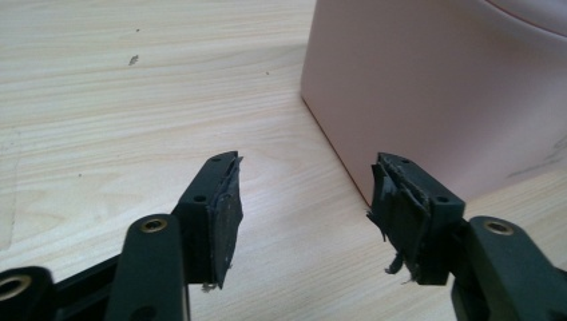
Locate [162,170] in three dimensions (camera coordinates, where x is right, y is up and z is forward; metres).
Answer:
(-0.078, -0.006, 0.188)

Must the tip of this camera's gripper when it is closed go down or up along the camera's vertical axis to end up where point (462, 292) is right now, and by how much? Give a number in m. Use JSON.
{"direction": "down", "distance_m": 0.024}

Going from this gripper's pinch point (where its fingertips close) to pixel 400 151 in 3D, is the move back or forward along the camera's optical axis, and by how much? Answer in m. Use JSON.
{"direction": "forward", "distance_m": 0.041}

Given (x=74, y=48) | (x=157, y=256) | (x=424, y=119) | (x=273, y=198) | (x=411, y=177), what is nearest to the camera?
(x=157, y=256)

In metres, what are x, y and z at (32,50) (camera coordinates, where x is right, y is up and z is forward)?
(-0.212, 0.093, 0.244)

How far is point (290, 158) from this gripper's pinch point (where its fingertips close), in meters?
0.096

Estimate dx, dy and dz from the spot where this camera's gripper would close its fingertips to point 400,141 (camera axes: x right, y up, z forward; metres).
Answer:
(0.052, 0.018, 0.038)

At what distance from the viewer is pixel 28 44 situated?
0.810ft

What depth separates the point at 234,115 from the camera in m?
0.228

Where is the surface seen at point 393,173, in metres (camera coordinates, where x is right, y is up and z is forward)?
(0.035, -0.004, 0.093)

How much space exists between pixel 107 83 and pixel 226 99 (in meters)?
0.095

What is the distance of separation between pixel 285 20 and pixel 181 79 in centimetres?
15.9

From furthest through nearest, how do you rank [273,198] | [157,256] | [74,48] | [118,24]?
[118,24]
[74,48]
[273,198]
[157,256]

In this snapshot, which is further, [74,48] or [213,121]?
[74,48]

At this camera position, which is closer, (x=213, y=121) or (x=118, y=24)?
(x=213, y=121)

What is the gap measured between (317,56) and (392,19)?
0.085m

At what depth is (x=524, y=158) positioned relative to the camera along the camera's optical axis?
17.1 cm

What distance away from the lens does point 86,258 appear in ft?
0.498

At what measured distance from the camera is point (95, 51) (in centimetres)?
25.4

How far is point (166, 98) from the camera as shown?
0.229 meters

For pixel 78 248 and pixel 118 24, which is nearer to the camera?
pixel 78 248

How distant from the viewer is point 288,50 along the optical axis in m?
0.298

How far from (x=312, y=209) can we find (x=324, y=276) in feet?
0.137

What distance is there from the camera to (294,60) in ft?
0.945

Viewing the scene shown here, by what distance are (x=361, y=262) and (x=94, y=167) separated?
17.5 centimetres

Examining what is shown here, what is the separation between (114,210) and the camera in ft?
0.554

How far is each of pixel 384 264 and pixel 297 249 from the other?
5.2 centimetres
